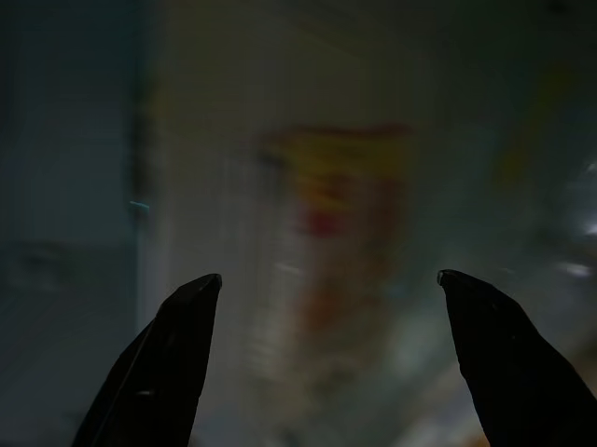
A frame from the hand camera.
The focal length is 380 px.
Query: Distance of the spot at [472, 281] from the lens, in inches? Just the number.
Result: 3.9
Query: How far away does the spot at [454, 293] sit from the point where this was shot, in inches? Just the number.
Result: 4.1
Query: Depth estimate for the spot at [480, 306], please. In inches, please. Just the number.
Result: 3.5
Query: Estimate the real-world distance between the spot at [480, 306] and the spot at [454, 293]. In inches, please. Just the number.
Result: 0.6
